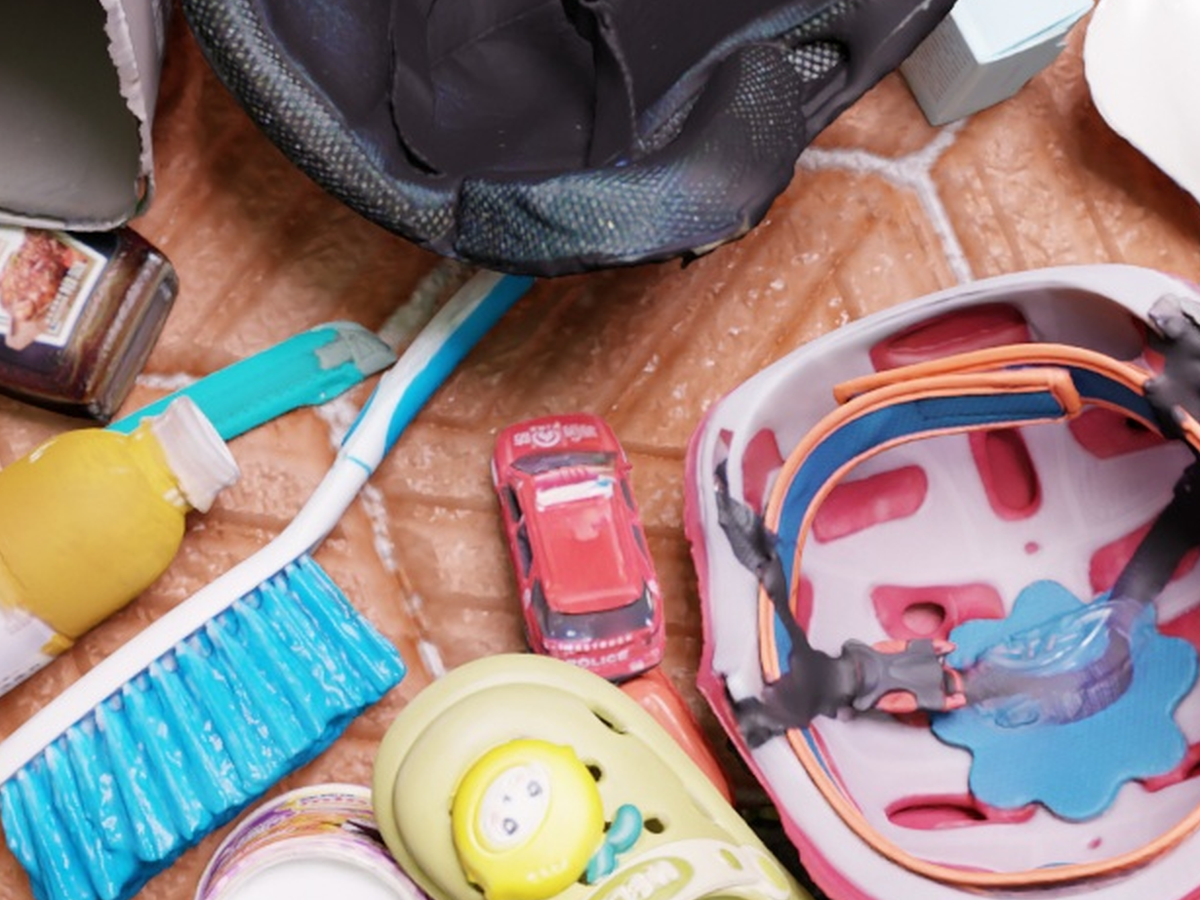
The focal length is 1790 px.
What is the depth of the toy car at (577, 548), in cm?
64.6
